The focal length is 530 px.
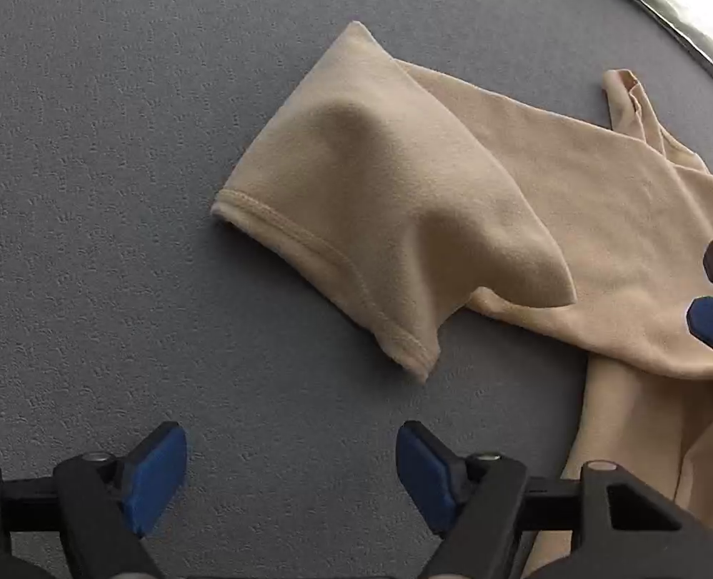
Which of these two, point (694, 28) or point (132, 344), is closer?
point (132, 344)

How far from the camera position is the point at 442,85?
0.238 m

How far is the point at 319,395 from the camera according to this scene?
18.0cm

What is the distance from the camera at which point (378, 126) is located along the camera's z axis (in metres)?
0.166

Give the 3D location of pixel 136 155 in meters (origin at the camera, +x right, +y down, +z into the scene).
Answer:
(-0.082, -0.052, 0.184)

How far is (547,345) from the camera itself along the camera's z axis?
221 mm

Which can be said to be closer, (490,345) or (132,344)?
(132,344)

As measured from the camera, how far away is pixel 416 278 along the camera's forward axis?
0.563 ft

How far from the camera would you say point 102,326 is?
16.1 centimetres

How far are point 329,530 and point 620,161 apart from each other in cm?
22.7

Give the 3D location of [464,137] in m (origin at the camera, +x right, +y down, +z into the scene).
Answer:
(0.038, -0.052, 0.177)

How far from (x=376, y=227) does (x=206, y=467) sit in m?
0.095

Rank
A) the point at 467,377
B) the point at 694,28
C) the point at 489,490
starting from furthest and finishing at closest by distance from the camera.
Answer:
1. the point at 694,28
2. the point at 467,377
3. the point at 489,490

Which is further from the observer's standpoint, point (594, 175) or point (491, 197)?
point (594, 175)

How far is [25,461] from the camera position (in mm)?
138

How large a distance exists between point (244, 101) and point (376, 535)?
0.576 feet

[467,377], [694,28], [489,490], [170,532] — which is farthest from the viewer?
[694,28]

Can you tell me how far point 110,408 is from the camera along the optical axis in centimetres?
15.4

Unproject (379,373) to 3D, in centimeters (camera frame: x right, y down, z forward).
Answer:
(0.8, 3.0, 19.0)

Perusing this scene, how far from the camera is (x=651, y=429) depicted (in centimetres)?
21.1

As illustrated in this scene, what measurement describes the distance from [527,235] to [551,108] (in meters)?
0.147

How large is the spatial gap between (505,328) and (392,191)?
0.085 metres

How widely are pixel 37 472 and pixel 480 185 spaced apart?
0.560ft
